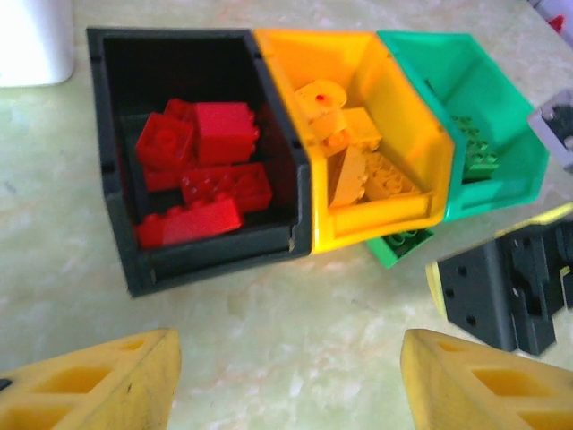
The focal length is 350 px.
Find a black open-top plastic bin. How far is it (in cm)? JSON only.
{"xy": [144, 67], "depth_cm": 26.0}
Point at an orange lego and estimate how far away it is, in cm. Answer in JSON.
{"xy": [346, 166], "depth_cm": 28.8}
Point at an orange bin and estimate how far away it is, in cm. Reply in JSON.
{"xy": [349, 58], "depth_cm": 32.2}
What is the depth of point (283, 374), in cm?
23.1
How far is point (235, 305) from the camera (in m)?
0.247
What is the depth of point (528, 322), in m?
0.169
